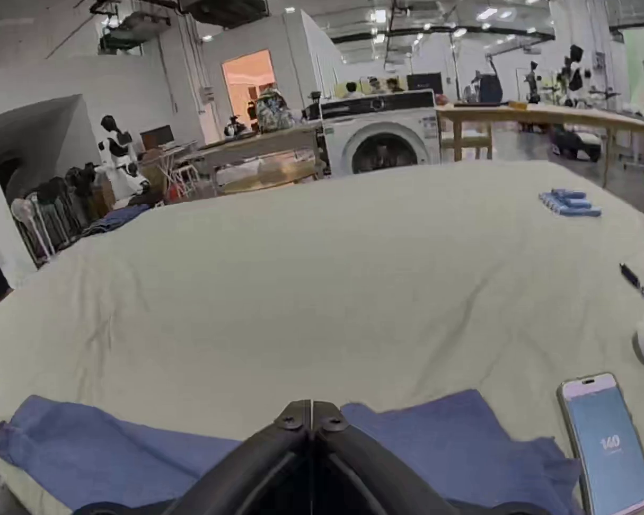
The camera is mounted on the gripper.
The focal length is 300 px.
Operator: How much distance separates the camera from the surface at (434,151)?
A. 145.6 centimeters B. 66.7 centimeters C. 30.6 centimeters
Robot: A
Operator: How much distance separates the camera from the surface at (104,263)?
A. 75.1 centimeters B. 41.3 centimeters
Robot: A
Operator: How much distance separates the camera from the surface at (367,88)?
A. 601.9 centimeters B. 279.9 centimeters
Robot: A
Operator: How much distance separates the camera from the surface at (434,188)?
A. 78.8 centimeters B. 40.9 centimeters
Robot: A
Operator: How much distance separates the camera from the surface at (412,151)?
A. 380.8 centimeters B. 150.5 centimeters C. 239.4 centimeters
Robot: B
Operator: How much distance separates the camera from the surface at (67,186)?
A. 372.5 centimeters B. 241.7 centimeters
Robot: A
